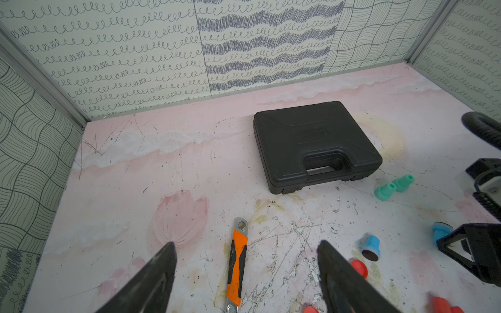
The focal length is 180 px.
which way sideways does the black case at (306, 137) need to go in the picture to line up with the gripper?
Left
Name the horizontal side of the gripper, as seen in the picture, where the orange-handled adjustable wrench at (239, 241) is.
Left
Does a forward move of 6.4 cm take the gripper's fingertips past the orange-handled adjustable wrench at (239, 241)? (yes/no)
No
